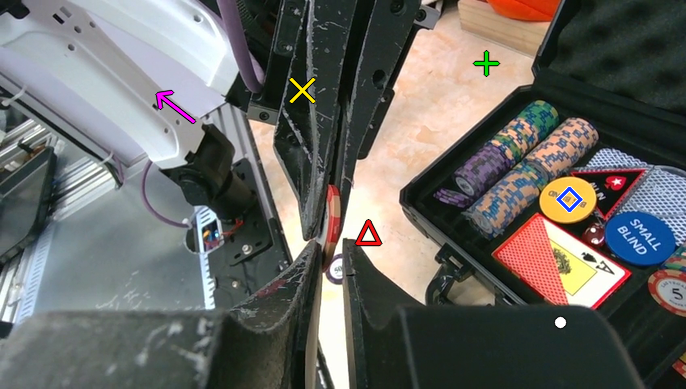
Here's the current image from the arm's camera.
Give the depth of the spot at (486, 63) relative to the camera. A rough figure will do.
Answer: 53cm
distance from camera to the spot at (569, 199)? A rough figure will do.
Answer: 34cm
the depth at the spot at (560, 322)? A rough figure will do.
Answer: 3cm
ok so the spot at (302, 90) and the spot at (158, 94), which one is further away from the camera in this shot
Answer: the spot at (158, 94)
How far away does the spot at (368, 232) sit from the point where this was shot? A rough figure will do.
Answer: 45cm
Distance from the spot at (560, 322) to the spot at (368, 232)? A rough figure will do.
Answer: 41cm
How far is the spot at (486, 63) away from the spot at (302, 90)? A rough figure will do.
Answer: 44cm
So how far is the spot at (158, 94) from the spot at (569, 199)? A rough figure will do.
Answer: 44cm
